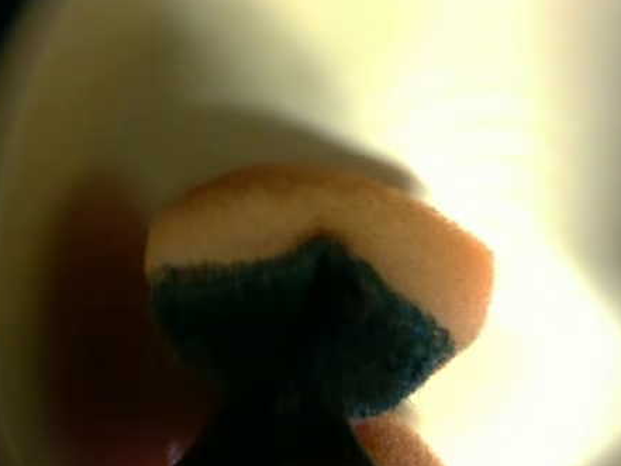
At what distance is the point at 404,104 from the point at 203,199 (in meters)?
0.047

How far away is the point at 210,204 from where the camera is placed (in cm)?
9.2

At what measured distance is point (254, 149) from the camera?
95mm

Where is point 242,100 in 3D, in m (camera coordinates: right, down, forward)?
(-0.013, -0.026, 0.089)

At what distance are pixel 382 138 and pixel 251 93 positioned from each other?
31mm

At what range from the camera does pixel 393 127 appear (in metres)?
0.101

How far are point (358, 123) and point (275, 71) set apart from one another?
2.1cm

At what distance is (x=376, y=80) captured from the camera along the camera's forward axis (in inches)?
3.72

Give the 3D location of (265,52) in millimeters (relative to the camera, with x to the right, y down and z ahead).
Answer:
(-9, -34, 86)

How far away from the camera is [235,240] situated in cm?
9.1

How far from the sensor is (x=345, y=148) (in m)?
0.101

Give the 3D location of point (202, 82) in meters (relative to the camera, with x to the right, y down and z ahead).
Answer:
(-0.021, -0.029, 0.085)

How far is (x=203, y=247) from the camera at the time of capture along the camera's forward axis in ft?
0.295

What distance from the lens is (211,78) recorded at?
8.6cm

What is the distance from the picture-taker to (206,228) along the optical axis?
0.297 ft

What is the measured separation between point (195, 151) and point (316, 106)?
0.026m
